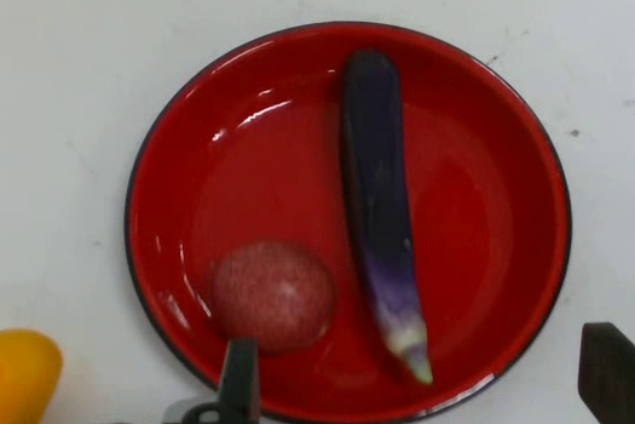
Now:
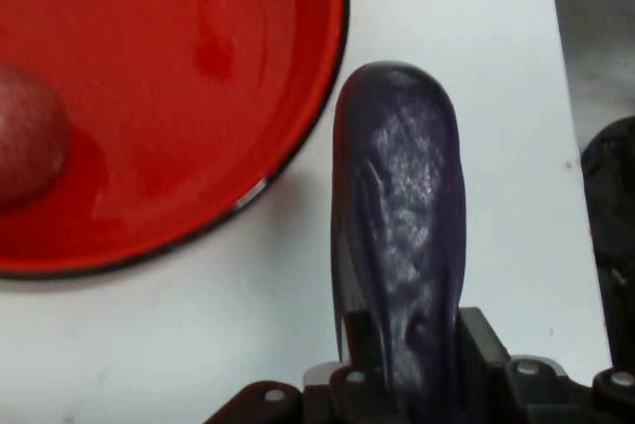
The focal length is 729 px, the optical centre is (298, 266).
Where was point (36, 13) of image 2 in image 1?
[308, 197]
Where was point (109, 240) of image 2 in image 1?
[349, 393]
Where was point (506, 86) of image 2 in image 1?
out of view
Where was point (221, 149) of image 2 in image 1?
[446, 334]
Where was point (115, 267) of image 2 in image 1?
[363, 423]
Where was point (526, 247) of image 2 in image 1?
out of view
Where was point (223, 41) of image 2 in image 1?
[454, 244]
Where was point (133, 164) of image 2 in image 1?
[373, 333]
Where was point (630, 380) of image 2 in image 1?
out of view
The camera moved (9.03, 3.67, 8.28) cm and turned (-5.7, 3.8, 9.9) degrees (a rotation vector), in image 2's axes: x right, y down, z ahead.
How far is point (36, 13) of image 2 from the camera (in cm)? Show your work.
In image 1: (308, 197)
Lens distortion: small
Corrected for the turn = (308, 197) rotated by (5.7, -3.8, -9.9) degrees = (241, 127)
Parallax in x = 241 − 36 = 205 px
Pixels from centre = 241 − 298 = -57 px
Depth = (focal length × move right − pixels from centre × move ahead) / parallax = (729 × 9.03 − (-57) × 8.28) / 205 = (6582.87 − (-471.96)) / 205 = 7054.83 / 205 = 34.4 cm
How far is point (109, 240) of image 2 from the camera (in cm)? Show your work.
In image 1: (349, 393)
Lens distortion: small
Corrected for the turn = (349, 393) rotated by (5.7, -3.8, -9.9) degrees = (315, 313)
Parallax in x = 315 − 109 = 206 px
Pixels from centre = 315 − 298 = 17 px
Depth = (focal length × move right − pixels from centre × move ahead) / parallax = (729 × 9.03 − 17 × 8.28) / 206 = (6582.87 − 140.76) / 206 = 6442.11 / 206 = 31.3 cm
